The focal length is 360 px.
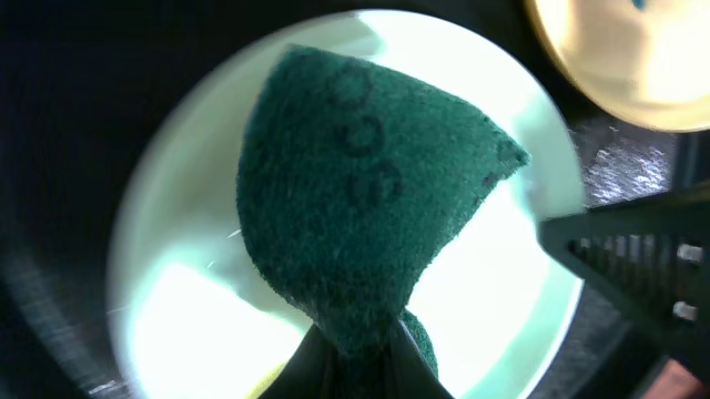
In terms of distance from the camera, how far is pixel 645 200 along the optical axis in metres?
0.131

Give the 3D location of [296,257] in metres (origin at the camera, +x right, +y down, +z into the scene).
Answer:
(-0.012, 0.011, 0.072)

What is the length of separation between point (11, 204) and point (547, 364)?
233mm

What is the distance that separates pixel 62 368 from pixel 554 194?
205 millimetres

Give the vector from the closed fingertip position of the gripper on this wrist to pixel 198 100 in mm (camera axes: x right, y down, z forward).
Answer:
(-53, -68, 27)

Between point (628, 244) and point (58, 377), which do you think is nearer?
point (58, 377)

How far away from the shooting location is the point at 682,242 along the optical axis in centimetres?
12.4

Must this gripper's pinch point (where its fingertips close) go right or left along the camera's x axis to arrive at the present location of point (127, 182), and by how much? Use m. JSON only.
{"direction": "left", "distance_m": 0.075}

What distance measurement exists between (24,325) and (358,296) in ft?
0.383

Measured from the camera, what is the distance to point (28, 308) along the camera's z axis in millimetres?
113

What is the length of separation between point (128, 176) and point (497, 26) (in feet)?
0.520

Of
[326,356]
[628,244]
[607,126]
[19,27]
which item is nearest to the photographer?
[326,356]

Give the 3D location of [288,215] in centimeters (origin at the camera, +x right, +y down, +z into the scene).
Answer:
(-1.4, 0.3, 7.3)

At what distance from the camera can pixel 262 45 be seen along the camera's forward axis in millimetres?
125

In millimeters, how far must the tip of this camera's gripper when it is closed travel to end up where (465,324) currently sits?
99

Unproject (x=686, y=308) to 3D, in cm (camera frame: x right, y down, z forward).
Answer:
(11.3, 3.7, 12.2)

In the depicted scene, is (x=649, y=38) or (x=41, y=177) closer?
(x=41, y=177)

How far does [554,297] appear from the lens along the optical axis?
0.182 meters

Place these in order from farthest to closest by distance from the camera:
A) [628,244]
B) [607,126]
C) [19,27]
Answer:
[607,126], [628,244], [19,27]

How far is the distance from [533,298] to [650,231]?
0.223 ft

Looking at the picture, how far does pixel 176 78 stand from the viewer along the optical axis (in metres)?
0.120

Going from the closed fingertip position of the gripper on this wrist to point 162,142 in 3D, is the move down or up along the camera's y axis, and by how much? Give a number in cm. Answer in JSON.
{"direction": "up", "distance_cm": 5.3}

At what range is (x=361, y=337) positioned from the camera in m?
0.069

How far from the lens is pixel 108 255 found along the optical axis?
119 millimetres

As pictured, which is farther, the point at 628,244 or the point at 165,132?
the point at 628,244

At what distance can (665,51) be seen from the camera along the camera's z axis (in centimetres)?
18.6

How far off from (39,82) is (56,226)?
4.4cm
